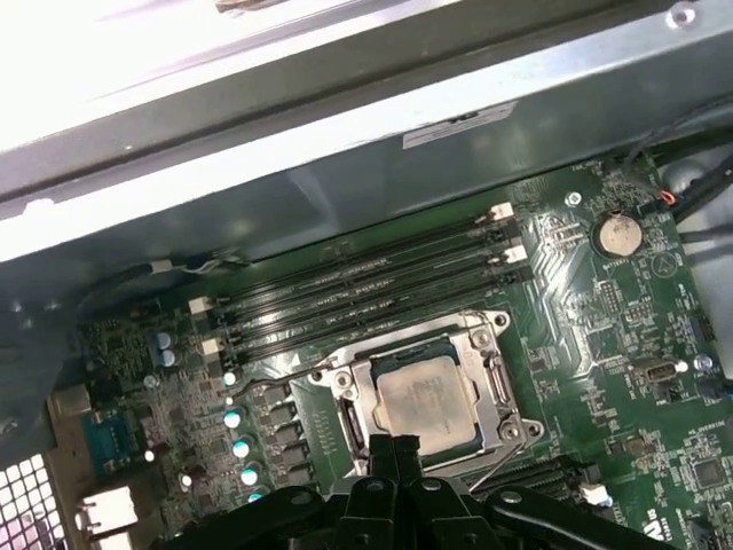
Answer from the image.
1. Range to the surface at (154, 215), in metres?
0.082 m or so.
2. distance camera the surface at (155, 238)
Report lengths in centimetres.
About 15.2 cm from the camera.
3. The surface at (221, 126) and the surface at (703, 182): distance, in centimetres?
Around 24.8 cm.
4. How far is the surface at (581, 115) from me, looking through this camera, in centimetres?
Close to 14.5 cm.
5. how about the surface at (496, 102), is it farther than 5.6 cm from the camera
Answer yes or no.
Yes
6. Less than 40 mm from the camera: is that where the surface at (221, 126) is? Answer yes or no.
No
